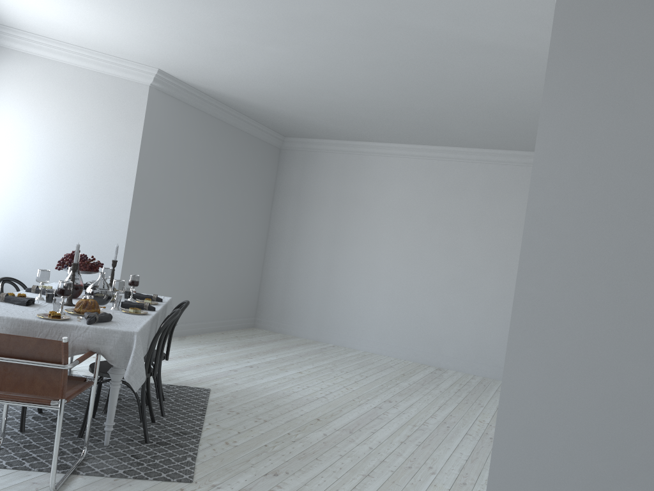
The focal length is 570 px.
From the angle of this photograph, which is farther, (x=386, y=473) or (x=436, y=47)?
(x=436, y=47)

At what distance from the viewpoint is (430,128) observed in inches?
304

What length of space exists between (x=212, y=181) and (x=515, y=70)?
4.65m

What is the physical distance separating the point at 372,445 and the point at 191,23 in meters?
4.00

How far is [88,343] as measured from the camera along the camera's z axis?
328cm

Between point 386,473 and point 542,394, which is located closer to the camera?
point 542,394

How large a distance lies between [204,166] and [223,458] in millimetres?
5058

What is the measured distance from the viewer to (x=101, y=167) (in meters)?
6.64

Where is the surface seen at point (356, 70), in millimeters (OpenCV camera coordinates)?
(295, -1780, 5751)

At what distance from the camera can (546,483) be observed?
195 centimetres

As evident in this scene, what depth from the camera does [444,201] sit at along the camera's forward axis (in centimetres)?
877

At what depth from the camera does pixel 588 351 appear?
1.92 meters

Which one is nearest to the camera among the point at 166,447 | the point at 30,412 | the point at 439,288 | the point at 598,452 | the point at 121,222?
the point at 598,452

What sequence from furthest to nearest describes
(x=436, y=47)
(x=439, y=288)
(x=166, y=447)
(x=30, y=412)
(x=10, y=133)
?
(x=439, y=288) > (x=10, y=133) > (x=436, y=47) > (x=30, y=412) > (x=166, y=447)

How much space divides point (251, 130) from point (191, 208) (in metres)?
1.80

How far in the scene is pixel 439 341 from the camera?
28.4 ft

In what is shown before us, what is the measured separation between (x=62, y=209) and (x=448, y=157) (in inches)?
216

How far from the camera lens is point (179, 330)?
26.1 ft

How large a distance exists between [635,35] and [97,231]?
6.06 m

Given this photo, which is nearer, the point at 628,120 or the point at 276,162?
the point at 628,120

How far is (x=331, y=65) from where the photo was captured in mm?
5730

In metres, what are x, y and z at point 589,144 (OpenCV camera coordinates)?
(0.91, -0.35, 1.97)

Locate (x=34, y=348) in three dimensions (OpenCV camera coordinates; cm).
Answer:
(-152, 54, 295)
